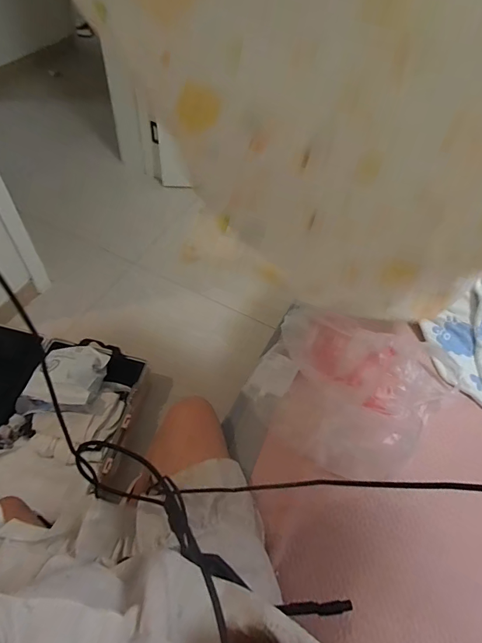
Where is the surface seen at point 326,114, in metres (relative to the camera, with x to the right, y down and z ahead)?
(0.110, -0.265, 0.509)

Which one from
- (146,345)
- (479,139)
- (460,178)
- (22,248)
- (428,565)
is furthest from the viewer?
(146,345)

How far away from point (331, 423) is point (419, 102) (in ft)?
1.572

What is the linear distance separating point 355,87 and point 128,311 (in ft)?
4.510

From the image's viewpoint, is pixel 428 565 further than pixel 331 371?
No

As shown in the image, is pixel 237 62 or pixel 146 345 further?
pixel 146 345

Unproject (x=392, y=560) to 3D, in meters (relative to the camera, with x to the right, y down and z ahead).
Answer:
(0.226, 0.357, 0.592)

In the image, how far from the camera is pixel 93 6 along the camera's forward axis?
35.8 centimetres

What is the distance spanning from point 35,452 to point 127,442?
10.36 inches

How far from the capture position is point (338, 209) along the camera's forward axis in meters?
0.647

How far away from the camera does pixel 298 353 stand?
77.0cm

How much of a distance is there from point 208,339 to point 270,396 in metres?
1.067

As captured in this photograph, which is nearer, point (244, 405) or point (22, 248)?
point (244, 405)

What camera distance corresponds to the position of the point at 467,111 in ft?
1.375

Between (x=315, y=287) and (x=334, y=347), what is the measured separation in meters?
0.125

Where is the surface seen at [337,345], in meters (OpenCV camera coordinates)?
(0.191, 0.047, 0.784)

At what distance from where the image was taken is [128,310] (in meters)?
1.671

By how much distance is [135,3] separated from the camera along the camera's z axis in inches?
14.24

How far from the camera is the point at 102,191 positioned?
6.252ft

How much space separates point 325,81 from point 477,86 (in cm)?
16.0

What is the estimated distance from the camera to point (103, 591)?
0.331 meters

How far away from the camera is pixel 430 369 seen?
764 millimetres

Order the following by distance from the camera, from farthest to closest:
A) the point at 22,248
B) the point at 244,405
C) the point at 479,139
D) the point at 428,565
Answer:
the point at 22,248, the point at 244,405, the point at 428,565, the point at 479,139
